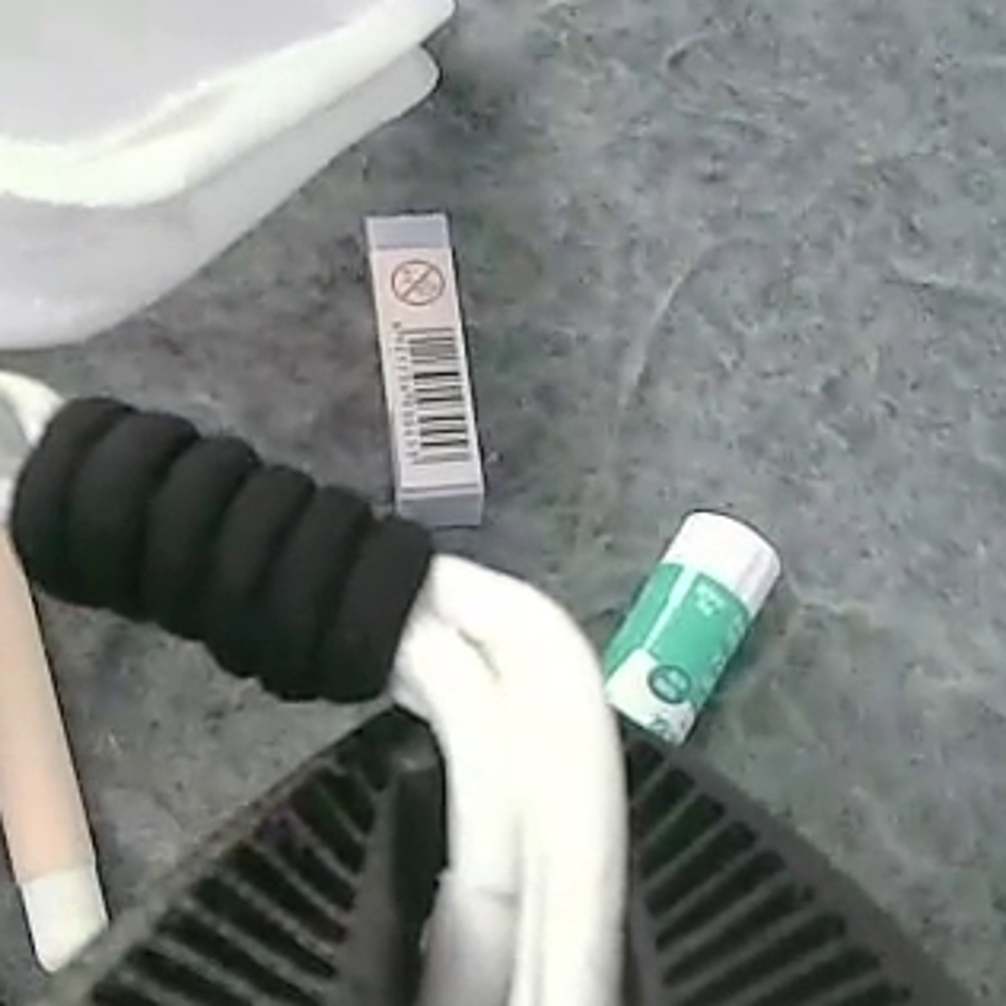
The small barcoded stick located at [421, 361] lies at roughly 28.1 cm from the camera.
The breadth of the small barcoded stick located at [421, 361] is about 1.7 cm.
